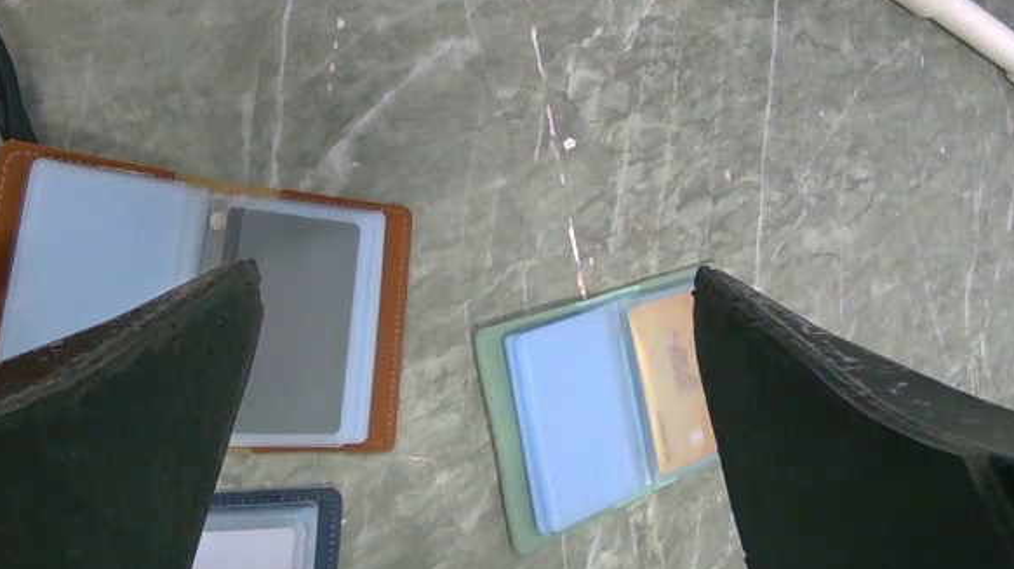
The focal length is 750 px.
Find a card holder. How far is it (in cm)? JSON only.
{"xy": [600, 369], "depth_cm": 36.8}
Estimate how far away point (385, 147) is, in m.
0.34
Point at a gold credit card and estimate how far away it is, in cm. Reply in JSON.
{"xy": [661, 328], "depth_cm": 39.0}
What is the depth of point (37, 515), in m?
0.08
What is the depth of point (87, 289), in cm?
25.5
